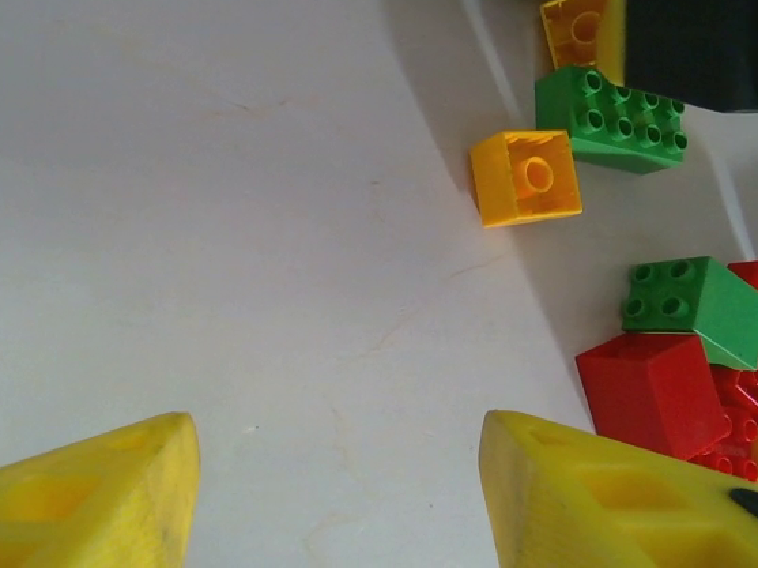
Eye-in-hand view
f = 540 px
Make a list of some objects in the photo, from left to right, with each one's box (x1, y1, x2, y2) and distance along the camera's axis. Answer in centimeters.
yellow toy block: [471, 131, 582, 227], 19.1 cm
green toy block: [535, 65, 687, 174], 21.2 cm
red toy block: [576, 334, 731, 460], 18.5 cm

